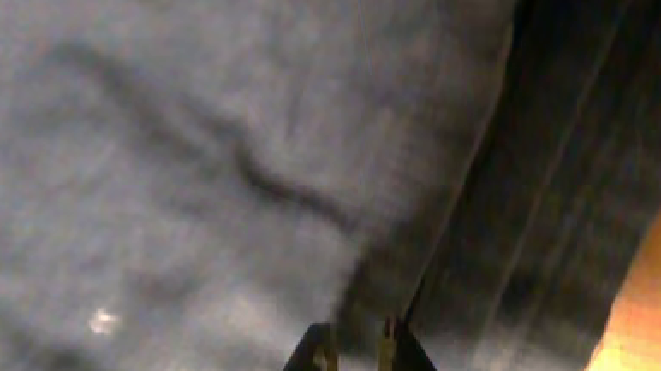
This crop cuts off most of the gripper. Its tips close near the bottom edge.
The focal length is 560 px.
The sideways correction needed to align the end effector with the cloth at (158, 70) is 0.039 metres left.
The forward distance from the fingertips along the gripper's pointing direction to the cloth at (158, 70) is 0.037 metres.
Aiming the end effector at the cloth at (158, 70) requires, in the camera image, a move up.
